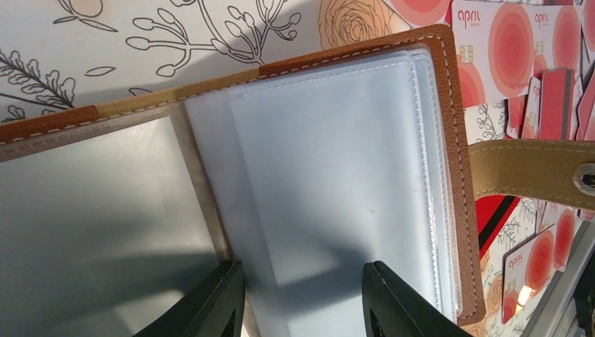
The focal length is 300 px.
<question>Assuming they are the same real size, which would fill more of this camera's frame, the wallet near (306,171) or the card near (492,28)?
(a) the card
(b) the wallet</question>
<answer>(b) the wallet</answer>
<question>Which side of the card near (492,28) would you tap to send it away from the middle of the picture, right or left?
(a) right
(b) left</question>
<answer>(b) left</answer>
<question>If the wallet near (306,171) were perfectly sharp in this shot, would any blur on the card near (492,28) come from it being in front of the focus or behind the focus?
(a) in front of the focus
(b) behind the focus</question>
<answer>(b) behind the focus</answer>
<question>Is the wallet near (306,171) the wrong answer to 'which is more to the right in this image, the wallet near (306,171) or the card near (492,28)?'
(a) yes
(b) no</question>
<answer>(a) yes</answer>
